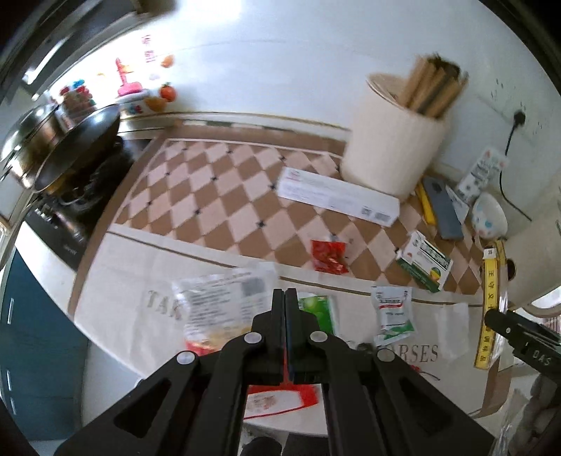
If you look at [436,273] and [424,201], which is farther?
[424,201]

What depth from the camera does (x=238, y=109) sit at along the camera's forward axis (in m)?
0.473

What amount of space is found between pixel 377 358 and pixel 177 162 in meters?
0.551

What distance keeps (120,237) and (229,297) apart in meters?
0.287

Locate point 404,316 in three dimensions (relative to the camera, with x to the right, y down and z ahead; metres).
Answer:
(0.219, 0.139, 0.303)

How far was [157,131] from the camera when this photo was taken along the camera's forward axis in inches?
20.95

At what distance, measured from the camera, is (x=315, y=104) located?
0.411 metres

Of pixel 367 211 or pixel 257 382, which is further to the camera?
pixel 367 211

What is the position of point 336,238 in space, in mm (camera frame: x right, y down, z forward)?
(107, 5, 379)

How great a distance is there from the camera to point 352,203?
14.79 inches

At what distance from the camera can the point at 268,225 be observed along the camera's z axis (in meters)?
0.389

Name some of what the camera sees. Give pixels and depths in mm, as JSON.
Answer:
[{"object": "thin red-and-white wrapper", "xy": [281, 400], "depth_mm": 246}, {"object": "white ribbed bin", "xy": [393, 147], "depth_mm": 287}]

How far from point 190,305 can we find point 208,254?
96 mm

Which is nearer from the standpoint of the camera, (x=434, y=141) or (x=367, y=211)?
(x=434, y=141)

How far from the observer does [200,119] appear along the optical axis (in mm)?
512

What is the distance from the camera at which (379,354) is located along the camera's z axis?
0.064m

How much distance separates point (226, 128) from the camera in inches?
20.37

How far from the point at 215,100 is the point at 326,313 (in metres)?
0.553
